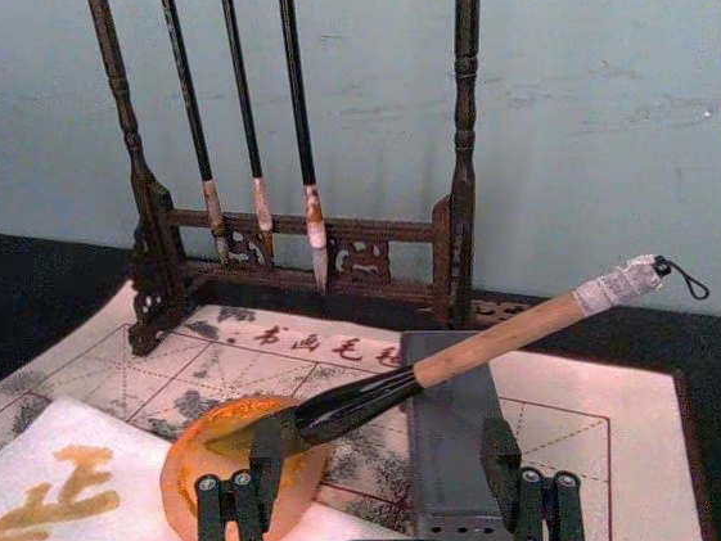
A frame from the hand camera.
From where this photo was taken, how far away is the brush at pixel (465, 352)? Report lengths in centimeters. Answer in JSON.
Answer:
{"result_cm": 23.5}
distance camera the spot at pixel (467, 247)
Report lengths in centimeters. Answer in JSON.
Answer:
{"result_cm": 32.5}
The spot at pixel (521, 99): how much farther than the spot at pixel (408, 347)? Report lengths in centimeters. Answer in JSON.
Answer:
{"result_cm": 9.5}
